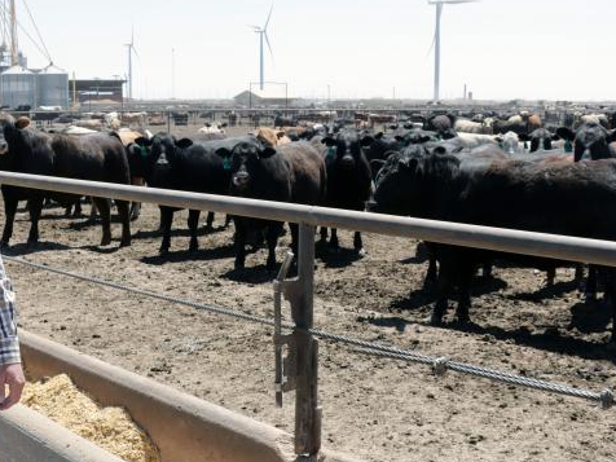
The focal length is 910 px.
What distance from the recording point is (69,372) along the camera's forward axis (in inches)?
185

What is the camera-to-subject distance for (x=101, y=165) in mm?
16228

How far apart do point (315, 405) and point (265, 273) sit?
907cm

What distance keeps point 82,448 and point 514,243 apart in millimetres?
1664

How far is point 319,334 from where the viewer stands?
3303 mm

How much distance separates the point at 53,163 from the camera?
51.4 ft

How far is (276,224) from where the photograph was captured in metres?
13.5

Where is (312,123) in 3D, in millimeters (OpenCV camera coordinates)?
(137, -4122, 35589)

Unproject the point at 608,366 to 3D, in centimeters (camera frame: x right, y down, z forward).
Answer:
(257, 118, 813)

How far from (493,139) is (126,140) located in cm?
903

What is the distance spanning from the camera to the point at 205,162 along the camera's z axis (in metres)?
15.6

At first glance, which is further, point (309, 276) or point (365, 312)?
point (365, 312)

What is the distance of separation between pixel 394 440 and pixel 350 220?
3.12 meters

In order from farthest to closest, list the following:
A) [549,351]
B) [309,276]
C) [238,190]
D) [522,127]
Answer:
[522,127], [238,190], [549,351], [309,276]

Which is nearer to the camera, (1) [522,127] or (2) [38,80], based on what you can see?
(1) [522,127]

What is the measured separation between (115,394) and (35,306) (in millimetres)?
5827

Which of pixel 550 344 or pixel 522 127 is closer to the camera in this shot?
pixel 550 344

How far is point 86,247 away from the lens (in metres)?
14.7

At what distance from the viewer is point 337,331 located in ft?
29.1

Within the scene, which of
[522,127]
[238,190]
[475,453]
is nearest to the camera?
[475,453]

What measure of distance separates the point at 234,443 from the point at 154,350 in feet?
14.9

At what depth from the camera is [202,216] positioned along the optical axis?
725 inches

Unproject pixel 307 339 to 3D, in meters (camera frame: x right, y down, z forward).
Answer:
(0.00, 0.38, 3.18)
